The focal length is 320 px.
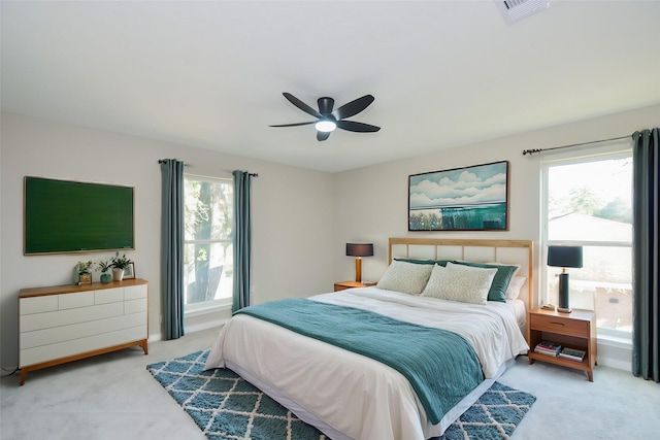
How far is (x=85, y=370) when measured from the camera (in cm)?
310

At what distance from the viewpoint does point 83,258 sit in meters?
3.49

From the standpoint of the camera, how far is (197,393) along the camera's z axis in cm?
263

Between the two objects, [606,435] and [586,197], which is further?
[586,197]

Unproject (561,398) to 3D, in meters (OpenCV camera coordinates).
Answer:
(1.89, 1.46, 2.58)

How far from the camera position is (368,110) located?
3.01 metres

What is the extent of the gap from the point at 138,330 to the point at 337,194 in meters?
3.84

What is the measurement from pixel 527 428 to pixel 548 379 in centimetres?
96

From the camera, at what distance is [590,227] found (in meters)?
3.35

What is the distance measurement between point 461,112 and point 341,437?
292 centimetres

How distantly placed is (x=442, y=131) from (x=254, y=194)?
289 centimetres

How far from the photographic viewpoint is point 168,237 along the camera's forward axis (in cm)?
399

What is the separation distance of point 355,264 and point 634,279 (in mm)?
3582

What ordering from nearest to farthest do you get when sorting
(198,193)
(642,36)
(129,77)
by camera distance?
(642,36) < (129,77) < (198,193)

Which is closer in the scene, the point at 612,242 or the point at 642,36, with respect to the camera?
the point at 642,36

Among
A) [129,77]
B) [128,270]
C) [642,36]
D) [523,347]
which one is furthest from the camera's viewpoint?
[128,270]

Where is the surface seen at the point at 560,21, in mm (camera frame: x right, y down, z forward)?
(1282, -1107, 1752)

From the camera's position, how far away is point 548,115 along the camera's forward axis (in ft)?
10.4

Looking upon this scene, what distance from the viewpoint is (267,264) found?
203 inches

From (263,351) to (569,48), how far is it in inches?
120

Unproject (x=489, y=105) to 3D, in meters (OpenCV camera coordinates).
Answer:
(1.46, -1.05, 2.90)

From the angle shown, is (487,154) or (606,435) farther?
(487,154)

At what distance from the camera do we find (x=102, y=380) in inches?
114
